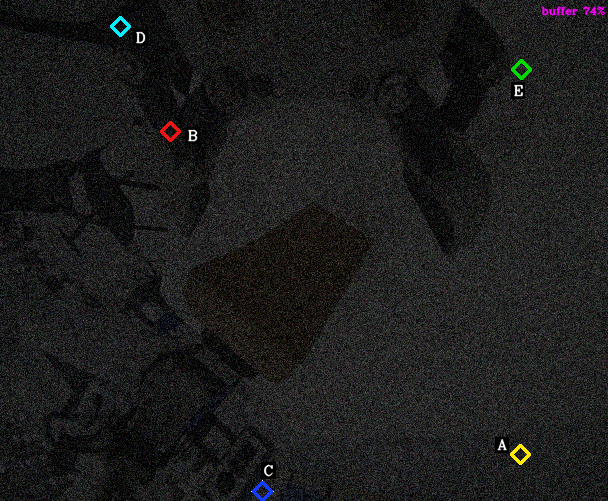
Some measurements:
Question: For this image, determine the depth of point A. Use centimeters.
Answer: 116.1 cm

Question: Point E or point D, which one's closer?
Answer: Point E

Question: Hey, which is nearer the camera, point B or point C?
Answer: Point B

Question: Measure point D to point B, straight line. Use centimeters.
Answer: 41.9 cm

